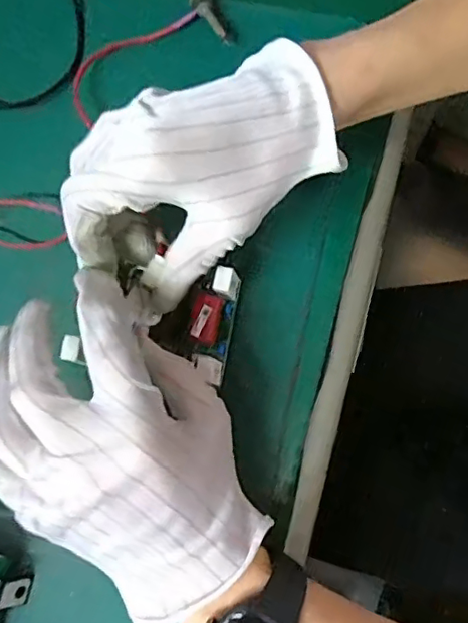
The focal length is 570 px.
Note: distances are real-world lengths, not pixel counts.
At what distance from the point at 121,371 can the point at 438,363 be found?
0.382 m

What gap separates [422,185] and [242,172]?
90.9cm

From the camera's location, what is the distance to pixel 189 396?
0.956ft

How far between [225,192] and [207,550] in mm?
172

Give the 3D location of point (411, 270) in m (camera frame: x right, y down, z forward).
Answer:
(0.407, -0.093, 1.251)

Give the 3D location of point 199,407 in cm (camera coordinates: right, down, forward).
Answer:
(-1.6, 4.9, 29.1)

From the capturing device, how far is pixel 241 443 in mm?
333

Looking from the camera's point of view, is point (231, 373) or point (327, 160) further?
point (231, 373)

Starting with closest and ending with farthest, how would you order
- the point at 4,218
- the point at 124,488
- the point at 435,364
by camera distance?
the point at 124,488 < the point at 4,218 < the point at 435,364

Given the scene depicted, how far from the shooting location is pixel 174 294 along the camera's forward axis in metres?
0.306

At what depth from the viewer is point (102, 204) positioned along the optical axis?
271 millimetres

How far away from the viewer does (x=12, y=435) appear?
25.6 centimetres

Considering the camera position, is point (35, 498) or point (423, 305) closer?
point (35, 498)

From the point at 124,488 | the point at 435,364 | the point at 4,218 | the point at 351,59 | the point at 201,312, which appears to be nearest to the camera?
the point at 124,488

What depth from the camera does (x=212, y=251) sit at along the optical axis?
0.296 meters

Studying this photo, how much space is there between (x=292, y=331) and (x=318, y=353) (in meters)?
0.021

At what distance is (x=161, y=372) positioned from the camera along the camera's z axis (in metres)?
0.289

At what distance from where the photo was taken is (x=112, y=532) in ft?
0.867

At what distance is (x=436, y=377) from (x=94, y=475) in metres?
0.390

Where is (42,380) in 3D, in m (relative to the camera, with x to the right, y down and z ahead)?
(-0.078, 0.030, 0.255)

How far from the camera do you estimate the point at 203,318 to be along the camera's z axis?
0.321 meters

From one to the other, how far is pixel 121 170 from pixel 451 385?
0.400 metres

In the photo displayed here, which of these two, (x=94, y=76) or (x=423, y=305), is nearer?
(x=94, y=76)
